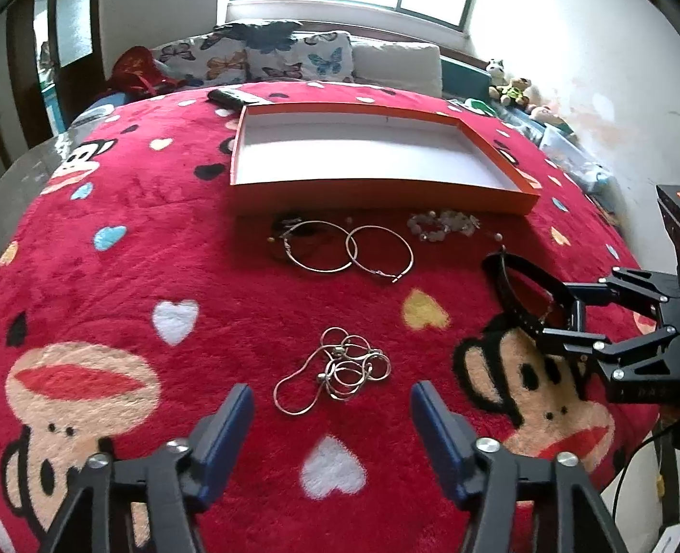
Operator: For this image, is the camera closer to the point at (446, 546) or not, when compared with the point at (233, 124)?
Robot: Yes.
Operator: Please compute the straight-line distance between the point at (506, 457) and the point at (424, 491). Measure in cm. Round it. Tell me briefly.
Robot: About 7 cm, straight-line.
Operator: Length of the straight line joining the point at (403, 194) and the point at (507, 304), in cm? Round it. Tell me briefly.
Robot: About 12 cm.
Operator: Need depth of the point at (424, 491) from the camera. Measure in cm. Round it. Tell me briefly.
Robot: Maybe 11 cm.
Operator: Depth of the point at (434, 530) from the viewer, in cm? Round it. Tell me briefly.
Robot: Around 10 cm.
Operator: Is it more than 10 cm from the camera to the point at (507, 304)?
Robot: Yes.
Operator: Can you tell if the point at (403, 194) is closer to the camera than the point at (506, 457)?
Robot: No.
